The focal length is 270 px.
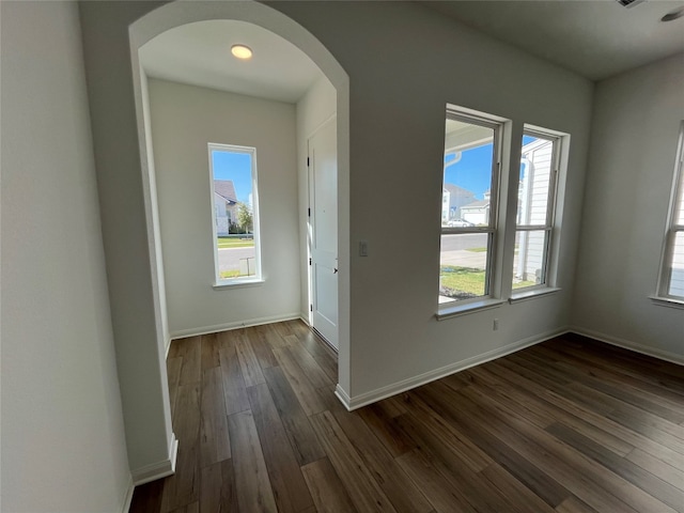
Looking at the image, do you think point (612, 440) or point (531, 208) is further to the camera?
point (531, 208)

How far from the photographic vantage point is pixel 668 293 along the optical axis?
8.82ft

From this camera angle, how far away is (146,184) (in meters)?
1.39

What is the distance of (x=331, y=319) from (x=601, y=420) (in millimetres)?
2228

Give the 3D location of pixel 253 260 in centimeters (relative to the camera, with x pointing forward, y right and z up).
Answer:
(355, -116, -5)

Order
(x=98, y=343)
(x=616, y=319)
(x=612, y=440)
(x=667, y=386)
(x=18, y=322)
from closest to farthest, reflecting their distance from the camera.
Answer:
1. (x=18, y=322)
2. (x=98, y=343)
3. (x=612, y=440)
4. (x=667, y=386)
5. (x=616, y=319)

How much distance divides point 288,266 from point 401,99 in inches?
96.7

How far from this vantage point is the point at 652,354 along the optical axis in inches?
108

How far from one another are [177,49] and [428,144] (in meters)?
2.26

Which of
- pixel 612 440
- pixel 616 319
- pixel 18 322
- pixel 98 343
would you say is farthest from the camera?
pixel 616 319

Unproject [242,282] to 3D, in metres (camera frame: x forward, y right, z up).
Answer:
(3.40, -1.26, -0.33)

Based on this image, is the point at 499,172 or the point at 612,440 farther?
the point at 499,172

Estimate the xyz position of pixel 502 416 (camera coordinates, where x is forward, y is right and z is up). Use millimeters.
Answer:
(1912, 1139, -1132)

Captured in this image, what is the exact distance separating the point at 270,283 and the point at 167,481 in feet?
7.56

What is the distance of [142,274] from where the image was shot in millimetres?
1327

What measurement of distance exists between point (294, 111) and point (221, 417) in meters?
3.36

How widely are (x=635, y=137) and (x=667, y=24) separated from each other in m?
1.03

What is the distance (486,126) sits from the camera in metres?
2.46

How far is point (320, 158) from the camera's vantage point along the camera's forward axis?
2.94 metres

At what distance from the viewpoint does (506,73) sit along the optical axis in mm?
2311

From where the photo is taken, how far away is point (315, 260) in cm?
325

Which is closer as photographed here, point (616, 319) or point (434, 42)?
point (434, 42)

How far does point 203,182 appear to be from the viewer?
3.09 m
